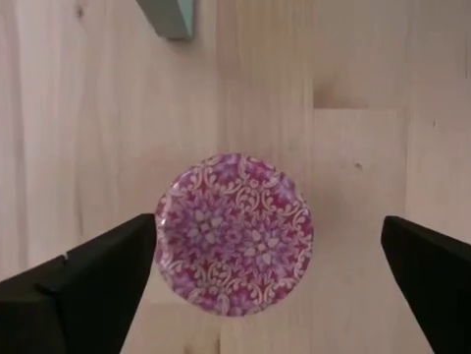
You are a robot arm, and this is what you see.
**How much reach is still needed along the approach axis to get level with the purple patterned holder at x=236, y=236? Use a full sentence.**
Moving straight along its axis, the tool tip reaches the level of the purple patterned holder after 6 millimetres.

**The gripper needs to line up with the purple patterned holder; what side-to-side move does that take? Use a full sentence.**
Seen from the wrist camera, the purple patterned holder is offset from the fingertips by 13 millimetres to the left.

